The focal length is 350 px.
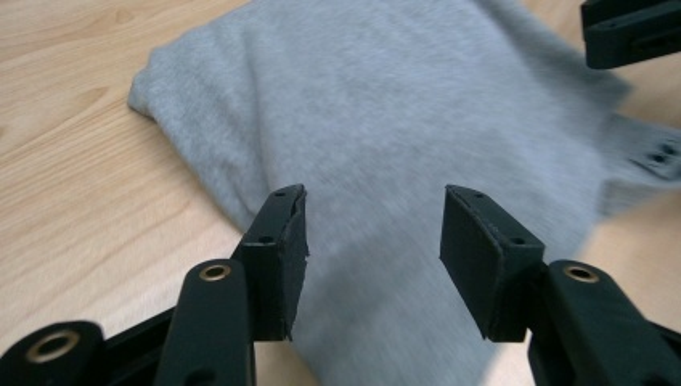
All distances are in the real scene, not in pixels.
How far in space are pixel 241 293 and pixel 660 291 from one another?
206 millimetres

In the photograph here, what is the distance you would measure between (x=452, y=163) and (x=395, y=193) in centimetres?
3.7

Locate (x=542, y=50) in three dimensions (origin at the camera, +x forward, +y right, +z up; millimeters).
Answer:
(229, 133, 94)

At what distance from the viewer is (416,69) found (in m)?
0.211

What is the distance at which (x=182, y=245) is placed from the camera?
0.505ft

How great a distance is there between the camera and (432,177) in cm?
17.5

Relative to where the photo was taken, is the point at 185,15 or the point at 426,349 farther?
the point at 185,15

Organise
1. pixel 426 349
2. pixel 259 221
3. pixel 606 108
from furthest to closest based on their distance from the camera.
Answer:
1. pixel 606 108
2. pixel 426 349
3. pixel 259 221

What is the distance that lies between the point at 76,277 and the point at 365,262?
0.119 metres

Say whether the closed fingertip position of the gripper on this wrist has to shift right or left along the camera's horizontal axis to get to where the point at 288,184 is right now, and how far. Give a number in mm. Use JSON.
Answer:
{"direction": "left", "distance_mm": 34}

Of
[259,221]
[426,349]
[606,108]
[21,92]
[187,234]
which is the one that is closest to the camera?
[259,221]

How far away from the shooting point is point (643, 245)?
0.599ft

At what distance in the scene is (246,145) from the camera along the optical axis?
0.175 meters

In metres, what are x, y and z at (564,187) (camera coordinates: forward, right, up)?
(0.184, 0.119, 0.003)

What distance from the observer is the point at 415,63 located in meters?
0.214

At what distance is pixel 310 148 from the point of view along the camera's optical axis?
173 mm

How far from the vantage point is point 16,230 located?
0.488 ft

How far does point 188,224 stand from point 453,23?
207mm

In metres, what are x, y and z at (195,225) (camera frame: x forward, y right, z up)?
(0.160, -0.067, -0.015)

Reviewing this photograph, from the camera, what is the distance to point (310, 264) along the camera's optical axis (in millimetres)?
143

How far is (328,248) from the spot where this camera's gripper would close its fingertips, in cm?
4.2

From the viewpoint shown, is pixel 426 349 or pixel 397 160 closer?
pixel 426 349

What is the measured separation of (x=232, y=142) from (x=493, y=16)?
0.649 ft

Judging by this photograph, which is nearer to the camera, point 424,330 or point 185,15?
point 424,330

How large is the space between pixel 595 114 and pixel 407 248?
16.4 cm

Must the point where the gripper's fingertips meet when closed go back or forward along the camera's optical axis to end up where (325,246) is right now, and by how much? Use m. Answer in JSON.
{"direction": "forward", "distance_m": 0.036}

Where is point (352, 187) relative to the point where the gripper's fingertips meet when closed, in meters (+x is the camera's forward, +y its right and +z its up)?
(0.053, -0.004, 0.010)
